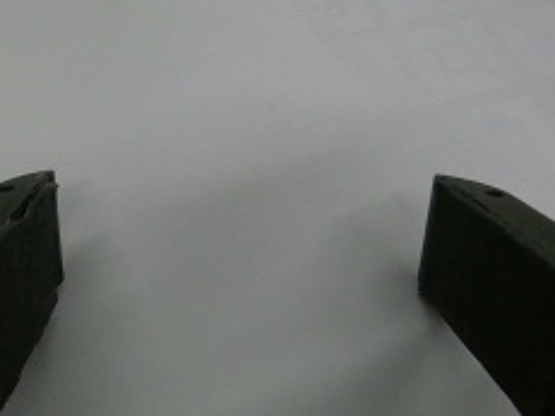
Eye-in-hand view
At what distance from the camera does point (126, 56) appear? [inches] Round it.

5 in.

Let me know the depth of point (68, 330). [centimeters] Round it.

10 cm.

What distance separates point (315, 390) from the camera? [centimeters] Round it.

11 cm.

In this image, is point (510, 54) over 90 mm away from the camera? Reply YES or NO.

YES.

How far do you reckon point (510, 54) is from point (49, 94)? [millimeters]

124 mm.

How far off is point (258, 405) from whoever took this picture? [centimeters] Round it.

10 cm.

